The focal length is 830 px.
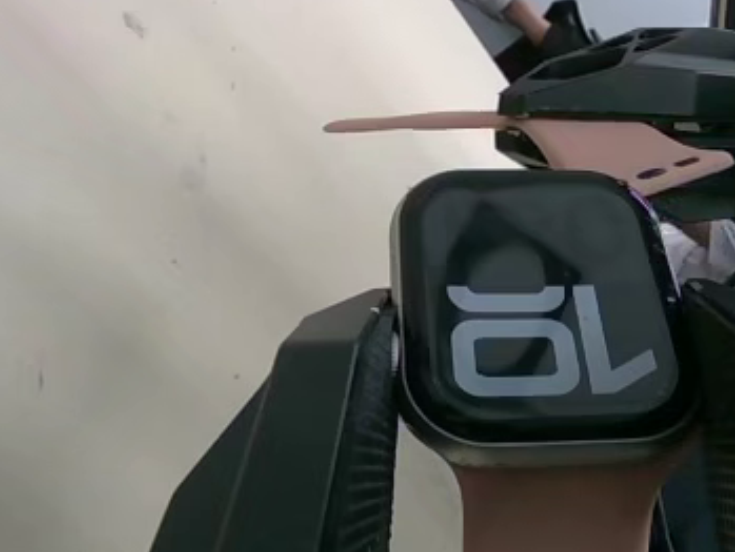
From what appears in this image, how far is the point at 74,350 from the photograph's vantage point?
19.2 centimetres

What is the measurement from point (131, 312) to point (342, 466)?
15.1cm

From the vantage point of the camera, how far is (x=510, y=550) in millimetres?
95

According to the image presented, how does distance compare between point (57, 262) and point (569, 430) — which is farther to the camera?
point (57, 262)

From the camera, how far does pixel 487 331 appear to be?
9.4 cm

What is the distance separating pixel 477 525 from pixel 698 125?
0.071m

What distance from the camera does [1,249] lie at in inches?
7.42

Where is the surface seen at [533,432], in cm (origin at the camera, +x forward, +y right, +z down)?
(8.8, 1.8, 1.7)

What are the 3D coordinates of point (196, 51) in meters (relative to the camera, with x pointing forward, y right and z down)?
(0.283, -0.056, -0.075)

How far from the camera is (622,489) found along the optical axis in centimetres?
9.2

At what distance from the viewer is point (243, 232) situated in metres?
0.257

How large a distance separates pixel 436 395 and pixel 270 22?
275mm

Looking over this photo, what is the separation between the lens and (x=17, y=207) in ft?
0.646

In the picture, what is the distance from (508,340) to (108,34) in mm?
198

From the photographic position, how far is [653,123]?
121mm

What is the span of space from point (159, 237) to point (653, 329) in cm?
16.3

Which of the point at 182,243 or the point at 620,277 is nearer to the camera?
the point at 620,277

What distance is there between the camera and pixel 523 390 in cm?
9.0

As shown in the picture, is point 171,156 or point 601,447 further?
point 171,156

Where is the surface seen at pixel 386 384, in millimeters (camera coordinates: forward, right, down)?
(93, 2, 12)

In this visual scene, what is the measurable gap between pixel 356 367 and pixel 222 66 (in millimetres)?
231
